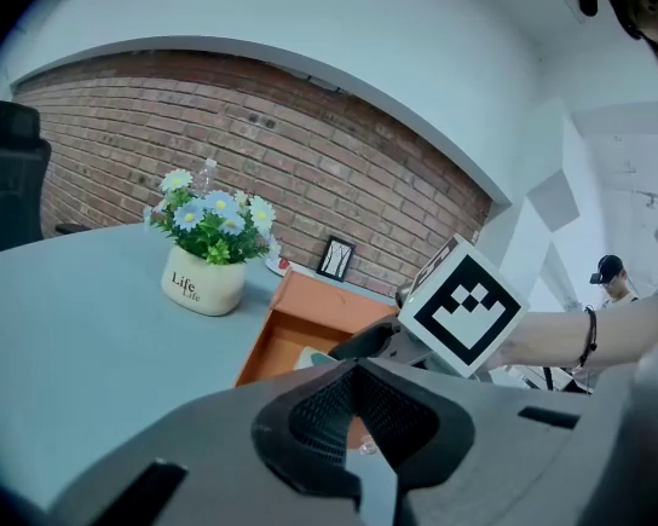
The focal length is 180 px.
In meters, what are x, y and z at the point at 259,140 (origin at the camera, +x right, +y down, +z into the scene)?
(-0.257, -0.437, 0.583)

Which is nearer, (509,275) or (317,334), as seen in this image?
(317,334)

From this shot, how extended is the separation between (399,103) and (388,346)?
2.354ft

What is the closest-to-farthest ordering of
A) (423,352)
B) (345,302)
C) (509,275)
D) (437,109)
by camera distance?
1. (423,352)
2. (345,302)
3. (437,109)
4. (509,275)

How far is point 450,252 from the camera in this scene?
102mm

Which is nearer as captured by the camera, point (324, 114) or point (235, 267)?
point (235, 267)

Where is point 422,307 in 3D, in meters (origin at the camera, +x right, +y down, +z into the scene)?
(0.058, 0.028, 0.102)

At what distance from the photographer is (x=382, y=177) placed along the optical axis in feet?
2.155

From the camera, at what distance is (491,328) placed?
8.2 cm

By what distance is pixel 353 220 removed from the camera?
0.685m

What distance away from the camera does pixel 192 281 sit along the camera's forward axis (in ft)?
0.717

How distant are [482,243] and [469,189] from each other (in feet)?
0.913

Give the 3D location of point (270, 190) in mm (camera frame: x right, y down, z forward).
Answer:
(-212, -259, 629)

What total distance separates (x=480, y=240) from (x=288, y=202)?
0.917m

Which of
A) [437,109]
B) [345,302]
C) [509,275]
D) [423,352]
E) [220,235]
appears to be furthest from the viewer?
[509,275]

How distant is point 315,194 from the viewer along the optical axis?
0.648 m

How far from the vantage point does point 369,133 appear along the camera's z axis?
0.612 metres

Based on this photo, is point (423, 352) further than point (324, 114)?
No

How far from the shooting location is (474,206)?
72.1 cm

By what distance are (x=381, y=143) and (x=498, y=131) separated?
0.570 meters

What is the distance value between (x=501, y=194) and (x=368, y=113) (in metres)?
0.682

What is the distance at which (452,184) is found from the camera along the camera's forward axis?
0.686 metres

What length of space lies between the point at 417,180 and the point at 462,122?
11.90 inches
